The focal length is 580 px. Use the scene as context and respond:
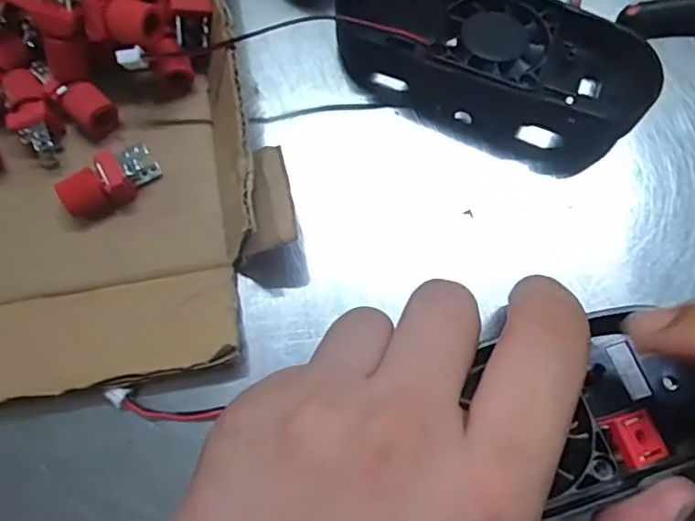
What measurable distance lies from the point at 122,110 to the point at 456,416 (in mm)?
163

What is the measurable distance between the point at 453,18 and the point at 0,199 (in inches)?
6.95

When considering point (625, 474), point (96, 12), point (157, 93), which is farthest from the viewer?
point (157, 93)

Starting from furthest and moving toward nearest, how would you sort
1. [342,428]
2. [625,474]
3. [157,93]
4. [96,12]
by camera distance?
1. [157,93]
2. [96,12]
3. [625,474]
4. [342,428]

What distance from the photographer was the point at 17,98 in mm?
208

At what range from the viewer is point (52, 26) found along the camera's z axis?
7.60 inches

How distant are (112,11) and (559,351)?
0.571 ft

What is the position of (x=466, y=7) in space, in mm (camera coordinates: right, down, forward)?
(44, -93, 212)

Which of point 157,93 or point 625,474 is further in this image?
point 157,93

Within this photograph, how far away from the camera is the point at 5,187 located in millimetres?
211

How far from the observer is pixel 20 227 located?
8.27 inches

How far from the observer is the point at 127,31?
0.192 m

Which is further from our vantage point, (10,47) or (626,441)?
(10,47)

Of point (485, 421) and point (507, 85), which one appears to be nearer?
point (485, 421)

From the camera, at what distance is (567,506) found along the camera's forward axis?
5.91 inches

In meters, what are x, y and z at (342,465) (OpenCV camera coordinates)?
(-0.001, 0.045, 0.128)

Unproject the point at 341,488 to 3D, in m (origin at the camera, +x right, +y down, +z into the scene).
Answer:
(-0.001, 0.050, 0.126)

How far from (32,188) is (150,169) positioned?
45 mm

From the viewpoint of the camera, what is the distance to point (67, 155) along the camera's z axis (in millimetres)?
214

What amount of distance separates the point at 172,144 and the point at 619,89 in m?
0.163

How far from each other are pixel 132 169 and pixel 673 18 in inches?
8.18

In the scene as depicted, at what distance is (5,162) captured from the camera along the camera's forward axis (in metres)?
0.210

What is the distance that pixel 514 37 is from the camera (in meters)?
0.206
